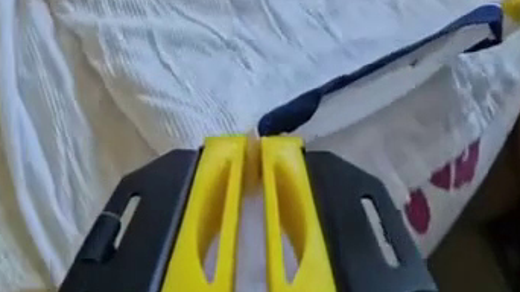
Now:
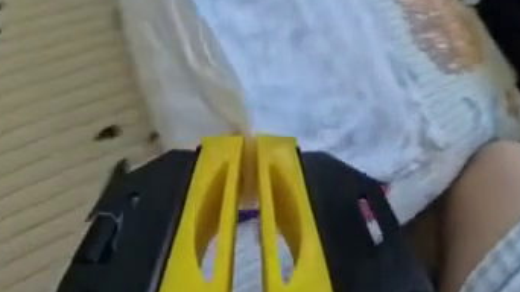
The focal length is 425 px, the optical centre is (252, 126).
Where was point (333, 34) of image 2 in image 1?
out of view
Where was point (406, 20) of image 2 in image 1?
out of view
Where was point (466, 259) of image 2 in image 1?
out of view
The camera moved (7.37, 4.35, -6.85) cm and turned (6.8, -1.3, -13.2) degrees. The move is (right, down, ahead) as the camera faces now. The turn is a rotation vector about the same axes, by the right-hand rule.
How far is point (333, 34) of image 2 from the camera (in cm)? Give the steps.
Same point in image 1: out of view, so can't triangulate
Depth ≈ 47.8 cm
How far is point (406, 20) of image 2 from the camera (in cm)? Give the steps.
Same point in image 1: out of view, so can't triangulate
Depth ≈ 57.9 cm
